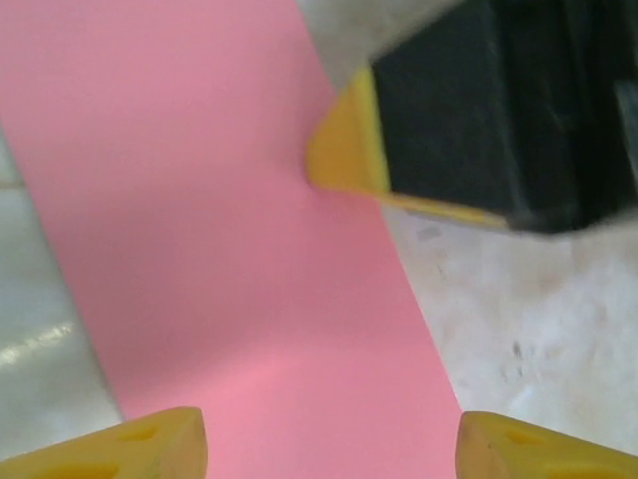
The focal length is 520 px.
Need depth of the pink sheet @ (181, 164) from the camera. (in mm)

approximately 165 mm

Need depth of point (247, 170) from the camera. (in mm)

approximately 173 mm

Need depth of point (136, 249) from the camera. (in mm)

approximately 158 mm

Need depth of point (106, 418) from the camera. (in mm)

approximately 151 mm

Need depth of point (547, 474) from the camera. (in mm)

approximately 68 mm

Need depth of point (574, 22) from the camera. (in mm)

approximately 111 mm

